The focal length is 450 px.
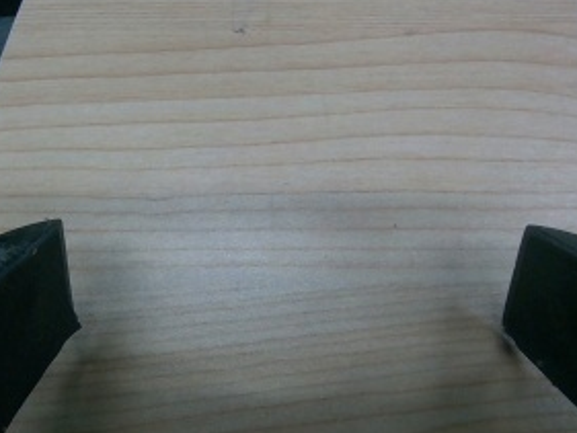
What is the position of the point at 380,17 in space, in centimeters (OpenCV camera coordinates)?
(3.1, -6.7, 15.3)

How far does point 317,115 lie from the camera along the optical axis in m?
0.133

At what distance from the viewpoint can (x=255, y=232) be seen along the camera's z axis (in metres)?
0.114

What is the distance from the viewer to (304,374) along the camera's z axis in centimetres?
9.8

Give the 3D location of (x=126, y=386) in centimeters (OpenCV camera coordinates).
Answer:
(-3.6, 3.8, 9.6)

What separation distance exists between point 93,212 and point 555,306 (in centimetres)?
10.6

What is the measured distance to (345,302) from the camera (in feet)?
0.347

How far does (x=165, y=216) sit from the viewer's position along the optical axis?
116 mm

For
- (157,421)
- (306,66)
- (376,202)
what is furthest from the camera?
(306,66)

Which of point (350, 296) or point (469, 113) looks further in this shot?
point (469, 113)

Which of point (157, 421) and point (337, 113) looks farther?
point (337, 113)

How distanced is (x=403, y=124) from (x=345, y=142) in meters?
0.018

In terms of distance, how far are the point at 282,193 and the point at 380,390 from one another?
0.054 metres

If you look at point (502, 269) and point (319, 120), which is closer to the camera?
point (502, 269)

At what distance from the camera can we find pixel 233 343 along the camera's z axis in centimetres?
10.1

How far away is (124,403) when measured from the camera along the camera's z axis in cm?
9.4

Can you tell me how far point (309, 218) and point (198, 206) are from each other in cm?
3.0

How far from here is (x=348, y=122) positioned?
13.2 centimetres

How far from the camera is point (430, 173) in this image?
0.404ft

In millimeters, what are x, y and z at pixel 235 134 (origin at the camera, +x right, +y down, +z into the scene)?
(-16, -24, 129)

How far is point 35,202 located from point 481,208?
4.70 inches

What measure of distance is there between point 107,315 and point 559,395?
0.101 m

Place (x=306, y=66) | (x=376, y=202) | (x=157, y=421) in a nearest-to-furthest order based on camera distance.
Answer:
(x=157, y=421)
(x=376, y=202)
(x=306, y=66)
